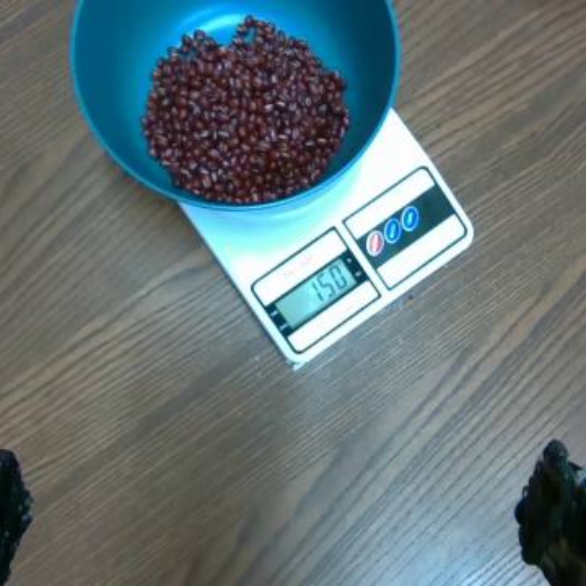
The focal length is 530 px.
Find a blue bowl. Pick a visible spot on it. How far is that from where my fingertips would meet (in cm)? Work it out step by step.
Where the fingertips would meet: at (280, 481), depth ≈ 9.5 cm
Blue bowl: at (126, 31), depth ≈ 30.3 cm
Ahead = object depth − fingertip depth = 30.3 − 9.5 = 20.8 cm
Right of the fingertips ≈ -9.1 cm
Down from the fingertips ≈ -18.5 cm
Total distance = √(ahead² + right² + down²) = √(20.8² + (-9.1)² + (-18.5)²) = 29.3 cm
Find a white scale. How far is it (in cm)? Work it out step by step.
Pixel: (324, 258)
Edge pixels: (237, 289), (428, 158)
Span in pixels = √((428 − 237)² + (289 − 158)²) = 232 px
Real span ≈ 15.3 cm
Depth = focal length × real span ÷ span in pixels = 530 × 15.3 ÷ 232 = 35.0 cm
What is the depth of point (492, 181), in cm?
37.5
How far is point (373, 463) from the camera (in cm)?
35.4
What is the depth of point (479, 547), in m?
0.352
